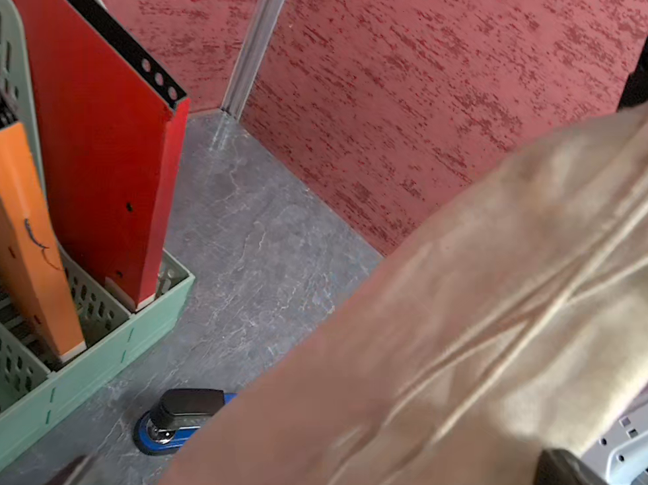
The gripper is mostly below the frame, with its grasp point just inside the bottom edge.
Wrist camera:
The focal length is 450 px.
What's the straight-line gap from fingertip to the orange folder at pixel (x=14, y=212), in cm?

21.1

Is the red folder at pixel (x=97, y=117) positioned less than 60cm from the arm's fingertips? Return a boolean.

true

